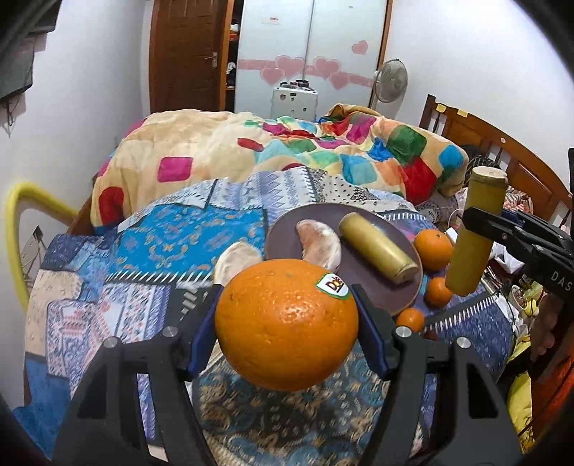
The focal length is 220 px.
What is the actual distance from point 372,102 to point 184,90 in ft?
6.717

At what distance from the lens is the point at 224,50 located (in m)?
1.347

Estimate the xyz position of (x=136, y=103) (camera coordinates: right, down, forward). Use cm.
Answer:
(-168.8, -142.5, 170.7)

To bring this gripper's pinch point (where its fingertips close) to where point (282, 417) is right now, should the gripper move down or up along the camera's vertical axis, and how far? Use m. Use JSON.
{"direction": "down", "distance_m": 0.110}

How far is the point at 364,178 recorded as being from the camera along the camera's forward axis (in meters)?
0.598

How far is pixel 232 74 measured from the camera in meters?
1.581

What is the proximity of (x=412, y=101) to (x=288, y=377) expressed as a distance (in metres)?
2.120

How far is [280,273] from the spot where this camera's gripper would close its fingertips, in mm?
45

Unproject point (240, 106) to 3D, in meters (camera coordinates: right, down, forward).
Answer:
(-0.430, -1.147, 1.766)

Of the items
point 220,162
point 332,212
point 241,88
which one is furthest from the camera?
point 241,88

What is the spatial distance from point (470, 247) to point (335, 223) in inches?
7.79

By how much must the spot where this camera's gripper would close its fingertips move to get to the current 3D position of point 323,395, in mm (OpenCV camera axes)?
(30, 101, 13)

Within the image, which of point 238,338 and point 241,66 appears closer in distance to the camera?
point 238,338

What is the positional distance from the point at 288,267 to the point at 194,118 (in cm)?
83.0

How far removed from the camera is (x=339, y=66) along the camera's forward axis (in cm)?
165.1

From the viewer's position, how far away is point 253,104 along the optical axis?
5.826 feet

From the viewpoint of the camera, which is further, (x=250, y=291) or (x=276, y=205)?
(x=276, y=205)

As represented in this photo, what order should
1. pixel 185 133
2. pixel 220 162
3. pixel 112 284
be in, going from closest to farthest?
1. pixel 112 284
2. pixel 220 162
3. pixel 185 133

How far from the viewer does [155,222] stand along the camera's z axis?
353 millimetres

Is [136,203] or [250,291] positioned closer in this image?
[250,291]

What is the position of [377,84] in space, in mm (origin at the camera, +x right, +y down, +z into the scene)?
(718, -1177, 1366)

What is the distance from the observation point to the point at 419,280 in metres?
0.221

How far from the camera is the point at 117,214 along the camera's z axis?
0.466 meters

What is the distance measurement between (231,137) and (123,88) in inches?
76.41

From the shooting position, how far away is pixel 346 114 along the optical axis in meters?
1.021

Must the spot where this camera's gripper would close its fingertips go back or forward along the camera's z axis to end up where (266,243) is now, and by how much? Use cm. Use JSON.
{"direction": "forward", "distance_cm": 12.2}

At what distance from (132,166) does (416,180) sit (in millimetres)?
866
